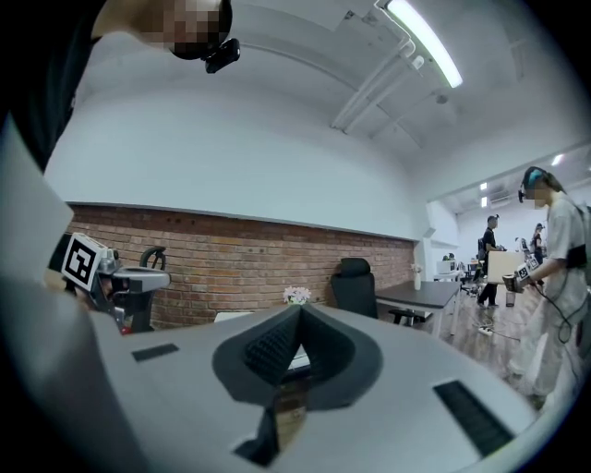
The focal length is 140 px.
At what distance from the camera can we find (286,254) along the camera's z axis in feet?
3.744

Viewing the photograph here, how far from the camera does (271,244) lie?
110.3 centimetres

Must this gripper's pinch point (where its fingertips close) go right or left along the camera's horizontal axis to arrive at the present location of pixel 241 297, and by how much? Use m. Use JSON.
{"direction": "left", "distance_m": 0.424}

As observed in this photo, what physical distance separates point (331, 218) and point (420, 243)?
2.024 meters

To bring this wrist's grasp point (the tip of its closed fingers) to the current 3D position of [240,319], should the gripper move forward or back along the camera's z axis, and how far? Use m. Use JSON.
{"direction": "back", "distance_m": 0.029}

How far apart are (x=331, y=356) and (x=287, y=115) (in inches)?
71.73

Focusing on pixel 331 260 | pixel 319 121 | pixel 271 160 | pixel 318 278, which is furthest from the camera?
pixel 319 121

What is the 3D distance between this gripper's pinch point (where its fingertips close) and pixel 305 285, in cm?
111.8

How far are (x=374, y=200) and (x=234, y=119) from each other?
1.739m

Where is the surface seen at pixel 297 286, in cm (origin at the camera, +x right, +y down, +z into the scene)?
(-1.9, 43.2, 113.0)

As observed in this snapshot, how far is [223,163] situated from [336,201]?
1.027 metres

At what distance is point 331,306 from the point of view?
1231 mm

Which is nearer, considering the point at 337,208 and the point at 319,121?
the point at 337,208

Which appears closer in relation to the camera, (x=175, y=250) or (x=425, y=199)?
(x=175, y=250)

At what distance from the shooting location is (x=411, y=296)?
1101 mm

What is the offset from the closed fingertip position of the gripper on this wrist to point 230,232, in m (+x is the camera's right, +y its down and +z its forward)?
(-0.517, -0.076, 0.877)

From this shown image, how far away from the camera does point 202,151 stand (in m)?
0.841

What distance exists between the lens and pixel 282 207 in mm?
1043

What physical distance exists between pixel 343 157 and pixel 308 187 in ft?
2.368

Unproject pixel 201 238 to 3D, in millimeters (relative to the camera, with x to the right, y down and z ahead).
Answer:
(-712, 24, 888)

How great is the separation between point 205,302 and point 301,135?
5.640 feet

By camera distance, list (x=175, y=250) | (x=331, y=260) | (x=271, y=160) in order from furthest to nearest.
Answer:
1. (x=331, y=260)
2. (x=271, y=160)
3. (x=175, y=250)

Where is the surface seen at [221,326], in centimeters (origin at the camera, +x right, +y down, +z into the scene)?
(-4.4, 5.1, 6.4)

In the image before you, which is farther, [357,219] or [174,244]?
[357,219]

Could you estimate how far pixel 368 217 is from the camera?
1458 mm

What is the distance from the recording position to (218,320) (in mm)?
706

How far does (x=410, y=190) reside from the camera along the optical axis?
220.5 centimetres
